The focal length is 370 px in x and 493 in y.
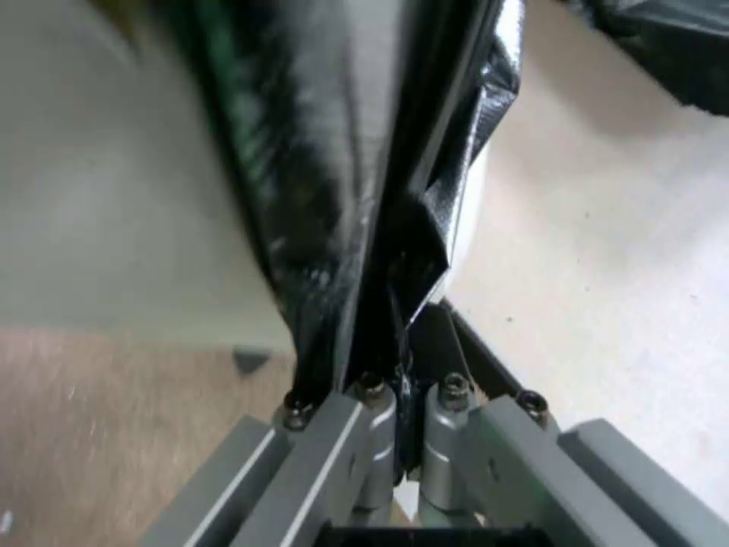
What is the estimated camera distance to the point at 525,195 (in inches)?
17.10

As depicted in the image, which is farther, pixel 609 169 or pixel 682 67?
pixel 609 169

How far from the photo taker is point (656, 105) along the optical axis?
1.041ft

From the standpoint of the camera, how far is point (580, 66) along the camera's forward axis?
347 millimetres

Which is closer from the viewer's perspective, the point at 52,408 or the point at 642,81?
the point at 642,81

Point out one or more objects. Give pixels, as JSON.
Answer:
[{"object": "film", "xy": [403, 350]}]

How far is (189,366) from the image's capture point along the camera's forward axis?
1.659 feet

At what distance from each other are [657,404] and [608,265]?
0.14 metres

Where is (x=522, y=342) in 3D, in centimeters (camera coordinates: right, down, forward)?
(22.2, 7.2, 51.7)

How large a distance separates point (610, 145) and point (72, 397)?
651 mm

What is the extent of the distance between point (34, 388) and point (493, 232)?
60.1cm

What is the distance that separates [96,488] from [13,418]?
125 mm

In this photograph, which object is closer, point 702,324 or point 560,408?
point 702,324

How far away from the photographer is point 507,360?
0.55 metres

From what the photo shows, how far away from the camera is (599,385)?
17.92 inches

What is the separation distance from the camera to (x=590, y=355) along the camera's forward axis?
1.478 feet

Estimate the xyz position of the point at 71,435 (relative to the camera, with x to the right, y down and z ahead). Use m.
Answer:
(-0.354, 0.146, 0.438)

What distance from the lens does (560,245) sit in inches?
16.76
